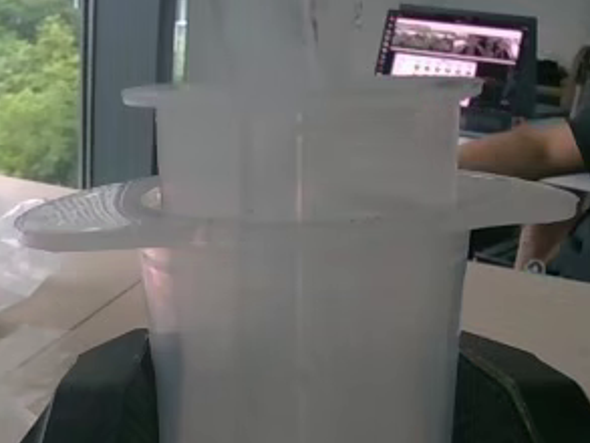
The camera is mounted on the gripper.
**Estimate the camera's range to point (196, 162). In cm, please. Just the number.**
8.3

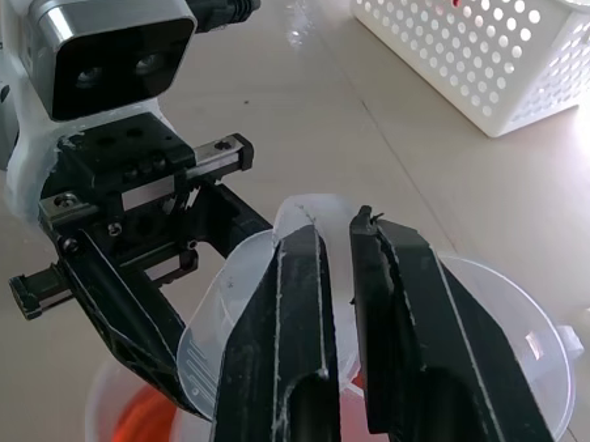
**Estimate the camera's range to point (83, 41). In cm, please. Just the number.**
12.5

